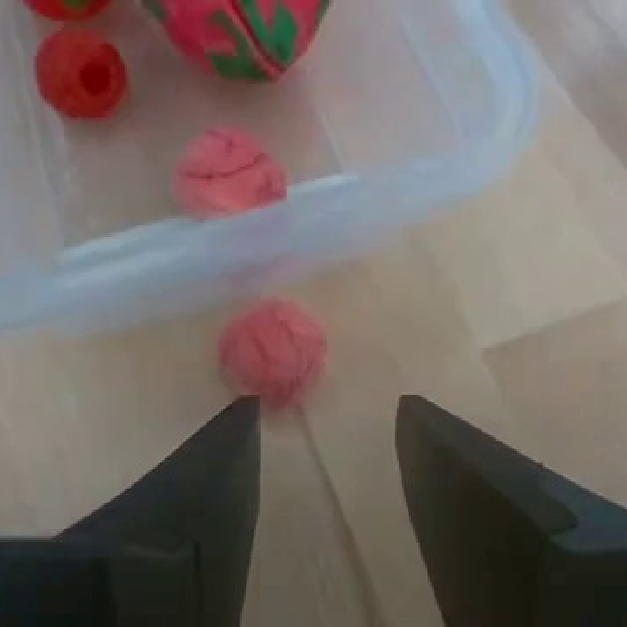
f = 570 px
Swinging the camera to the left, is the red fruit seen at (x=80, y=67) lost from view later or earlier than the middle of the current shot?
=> Later.
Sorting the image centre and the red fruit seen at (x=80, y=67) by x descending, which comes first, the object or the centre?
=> The centre.
